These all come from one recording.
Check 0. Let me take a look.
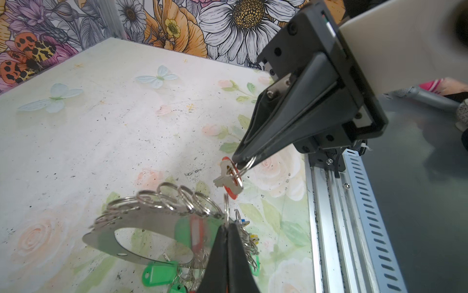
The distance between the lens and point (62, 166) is 29 centimeters.
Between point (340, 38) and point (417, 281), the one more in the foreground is point (340, 38).
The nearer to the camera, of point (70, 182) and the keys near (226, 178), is the keys near (226, 178).
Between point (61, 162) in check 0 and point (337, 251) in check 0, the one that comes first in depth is point (337, 251) in check 0.
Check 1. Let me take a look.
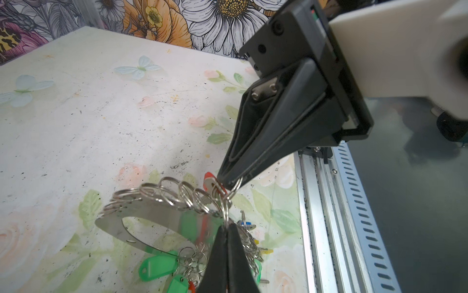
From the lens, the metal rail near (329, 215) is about 27 centimeters away.
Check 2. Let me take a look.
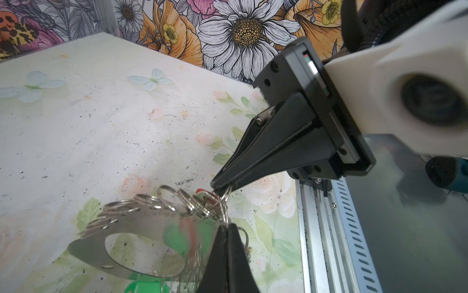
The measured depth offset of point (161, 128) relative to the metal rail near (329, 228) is 6 centimeters.
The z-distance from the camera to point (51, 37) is 49 centimeters.
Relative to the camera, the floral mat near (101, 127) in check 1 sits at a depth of 32 centimeters.
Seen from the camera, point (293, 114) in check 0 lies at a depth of 10 centimeters.
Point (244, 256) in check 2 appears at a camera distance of 7 centimeters.
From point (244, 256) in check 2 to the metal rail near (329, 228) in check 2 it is 31 centimeters.
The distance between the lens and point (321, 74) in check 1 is 9 centimeters.
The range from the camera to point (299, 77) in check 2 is 10 centimeters.
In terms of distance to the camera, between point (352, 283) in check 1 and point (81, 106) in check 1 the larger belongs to point (81, 106) in check 1.
